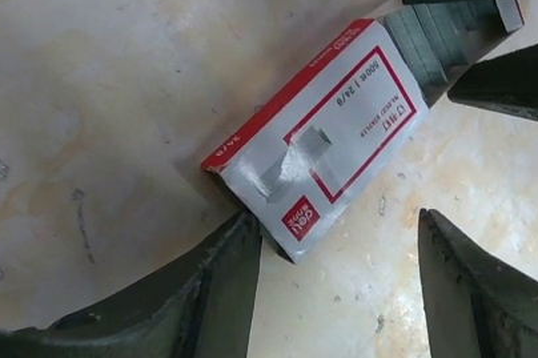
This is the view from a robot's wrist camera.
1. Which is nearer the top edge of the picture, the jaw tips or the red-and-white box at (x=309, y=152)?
the red-and-white box at (x=309, y=152)
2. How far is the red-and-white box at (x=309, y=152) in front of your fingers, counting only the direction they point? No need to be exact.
14 millimeters
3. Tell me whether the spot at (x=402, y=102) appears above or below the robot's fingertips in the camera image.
above
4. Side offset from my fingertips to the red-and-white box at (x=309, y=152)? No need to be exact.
left by 8 millimeters
